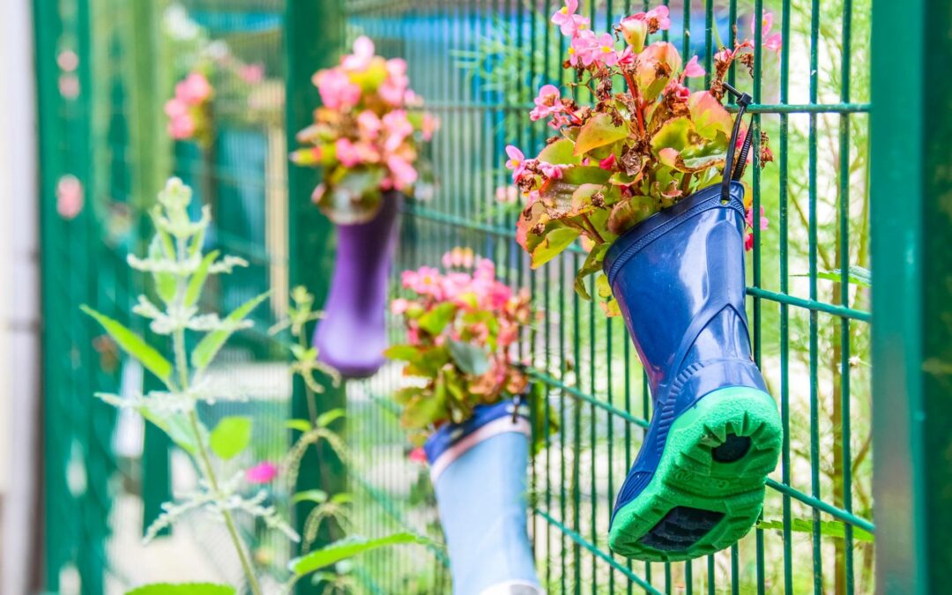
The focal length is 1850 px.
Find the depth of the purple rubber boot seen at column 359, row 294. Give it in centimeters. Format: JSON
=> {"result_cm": 179.7}
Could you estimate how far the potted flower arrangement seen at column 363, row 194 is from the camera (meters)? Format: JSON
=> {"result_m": 1.779}
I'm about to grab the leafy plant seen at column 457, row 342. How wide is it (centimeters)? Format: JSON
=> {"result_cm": 15.6}
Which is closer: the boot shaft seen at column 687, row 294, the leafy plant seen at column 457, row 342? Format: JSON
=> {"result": "boot shaft"}
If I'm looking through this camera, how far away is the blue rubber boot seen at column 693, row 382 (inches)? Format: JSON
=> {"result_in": 40.8}
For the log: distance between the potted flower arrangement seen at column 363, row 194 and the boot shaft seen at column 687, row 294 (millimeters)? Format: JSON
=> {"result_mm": 758}
